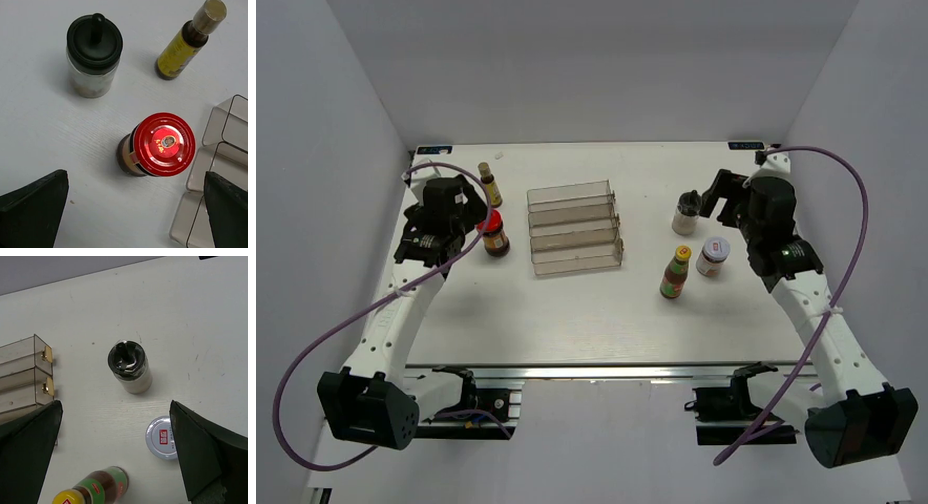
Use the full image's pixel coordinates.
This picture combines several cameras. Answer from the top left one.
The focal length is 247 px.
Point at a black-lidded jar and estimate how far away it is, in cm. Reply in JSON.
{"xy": [93, 55], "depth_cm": 26.8}
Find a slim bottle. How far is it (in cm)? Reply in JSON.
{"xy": [186, 42], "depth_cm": 30.5}
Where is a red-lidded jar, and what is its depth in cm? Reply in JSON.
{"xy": [160, 144], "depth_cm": 24.6}
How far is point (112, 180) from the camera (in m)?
0.364
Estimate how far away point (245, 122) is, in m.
0.435
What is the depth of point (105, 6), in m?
0.394
